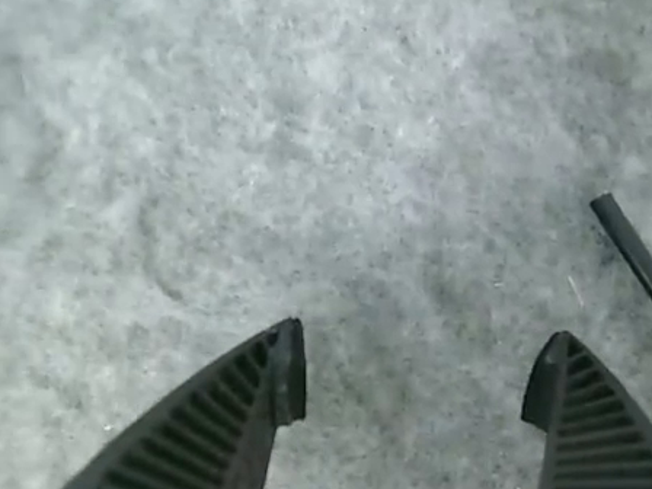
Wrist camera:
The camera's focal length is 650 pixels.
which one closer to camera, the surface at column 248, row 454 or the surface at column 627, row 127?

surface at column 248, row 454

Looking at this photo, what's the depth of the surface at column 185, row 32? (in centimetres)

13.3

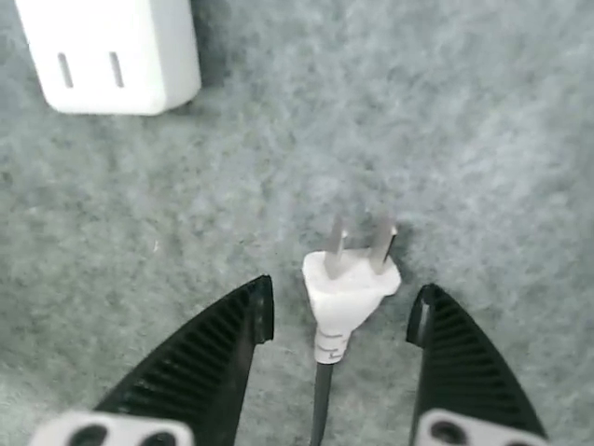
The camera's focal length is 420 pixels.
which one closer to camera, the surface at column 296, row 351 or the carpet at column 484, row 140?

carpet at column 484, row 140

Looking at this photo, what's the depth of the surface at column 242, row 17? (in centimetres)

9.1

